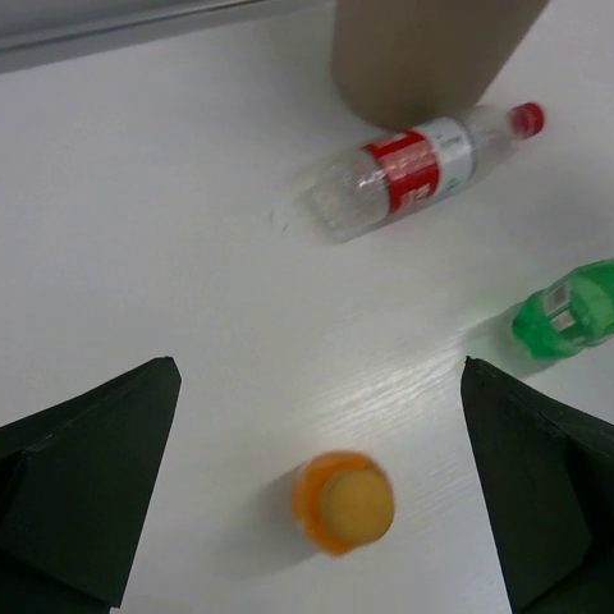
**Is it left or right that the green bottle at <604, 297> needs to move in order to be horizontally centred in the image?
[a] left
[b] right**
a

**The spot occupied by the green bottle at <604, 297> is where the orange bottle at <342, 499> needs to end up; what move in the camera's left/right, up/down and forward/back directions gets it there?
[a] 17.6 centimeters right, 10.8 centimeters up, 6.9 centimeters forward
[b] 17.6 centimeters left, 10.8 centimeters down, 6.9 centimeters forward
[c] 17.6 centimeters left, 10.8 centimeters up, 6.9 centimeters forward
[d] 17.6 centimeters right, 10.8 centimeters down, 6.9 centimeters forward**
a

